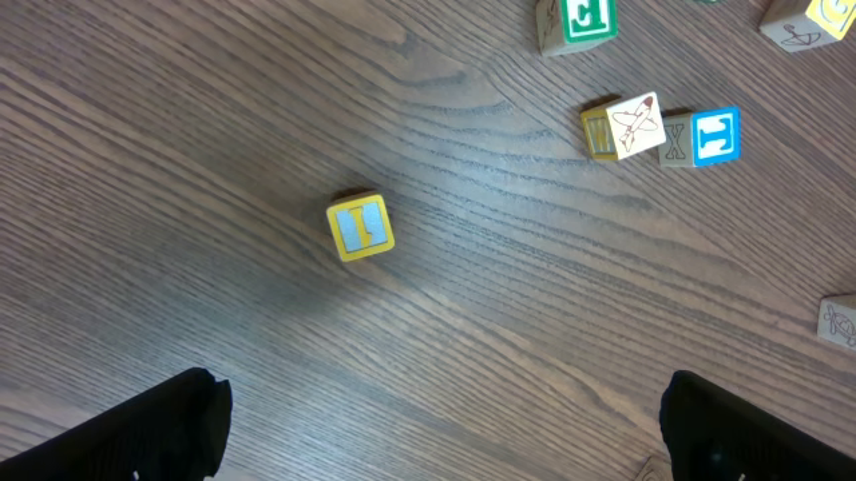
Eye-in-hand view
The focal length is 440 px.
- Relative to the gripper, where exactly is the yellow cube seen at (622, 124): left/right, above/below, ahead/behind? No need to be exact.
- 11cm right, 3cm up and 17cm forward
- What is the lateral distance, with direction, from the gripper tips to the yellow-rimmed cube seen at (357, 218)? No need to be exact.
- 4cm left
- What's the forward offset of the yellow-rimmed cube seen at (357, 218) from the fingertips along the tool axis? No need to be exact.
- 14cm
